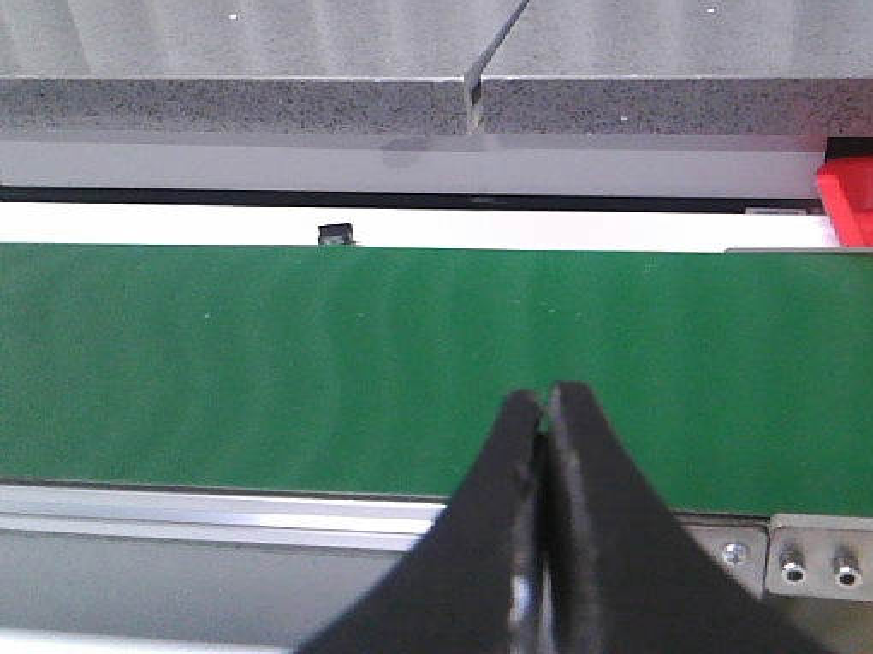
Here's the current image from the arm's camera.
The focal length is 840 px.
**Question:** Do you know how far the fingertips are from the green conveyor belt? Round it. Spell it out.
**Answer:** nineteen centimetres

